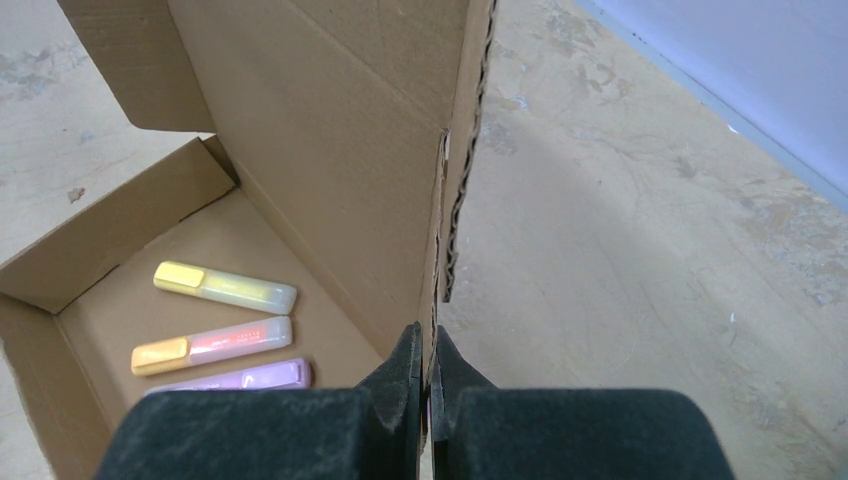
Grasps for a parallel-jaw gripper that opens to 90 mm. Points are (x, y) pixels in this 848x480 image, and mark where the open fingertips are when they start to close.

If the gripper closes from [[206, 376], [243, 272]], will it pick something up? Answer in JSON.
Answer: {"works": true}

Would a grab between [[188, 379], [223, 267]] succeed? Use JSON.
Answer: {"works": true}

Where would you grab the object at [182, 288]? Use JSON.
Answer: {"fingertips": [[208, 377], [237, 266]]}

